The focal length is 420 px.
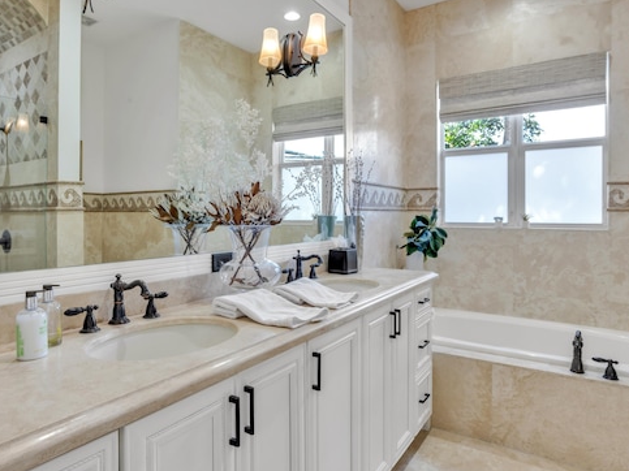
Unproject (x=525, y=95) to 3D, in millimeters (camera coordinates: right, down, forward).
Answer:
(1567, -1040, 3092)

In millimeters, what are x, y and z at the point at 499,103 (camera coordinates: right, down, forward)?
(1416, -1013, 3188)

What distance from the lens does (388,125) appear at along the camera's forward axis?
327 centimetres

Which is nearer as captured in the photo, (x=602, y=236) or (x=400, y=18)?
(x=602, y=236)

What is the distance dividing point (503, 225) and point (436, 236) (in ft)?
1.77

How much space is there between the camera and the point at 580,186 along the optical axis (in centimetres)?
303

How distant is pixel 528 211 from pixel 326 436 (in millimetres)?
2552

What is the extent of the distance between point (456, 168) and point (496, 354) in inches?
63.8

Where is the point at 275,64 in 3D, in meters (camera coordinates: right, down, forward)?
(-0.20, -0.86, 2.10)

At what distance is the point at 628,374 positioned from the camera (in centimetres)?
218

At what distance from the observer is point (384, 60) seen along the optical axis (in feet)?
10.5

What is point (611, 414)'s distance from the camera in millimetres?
2138

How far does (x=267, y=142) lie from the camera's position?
207cm

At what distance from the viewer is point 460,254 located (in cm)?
344

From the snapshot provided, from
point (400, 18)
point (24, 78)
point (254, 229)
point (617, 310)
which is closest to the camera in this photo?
point (24, 78)

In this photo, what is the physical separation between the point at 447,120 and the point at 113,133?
9.11 feet

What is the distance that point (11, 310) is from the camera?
1.10m

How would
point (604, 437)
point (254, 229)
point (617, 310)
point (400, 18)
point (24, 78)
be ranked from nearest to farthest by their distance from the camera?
1. point (24, 78)
2. point (254, 229)
3. point (604, 437)
4. point (617, 310)
5. point (400, 18)

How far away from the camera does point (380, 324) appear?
5.81 feet

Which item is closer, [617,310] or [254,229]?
[254,229]

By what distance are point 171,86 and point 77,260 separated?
0.72 meters

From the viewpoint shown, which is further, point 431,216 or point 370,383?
point 431,216

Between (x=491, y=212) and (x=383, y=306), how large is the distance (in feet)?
6.55
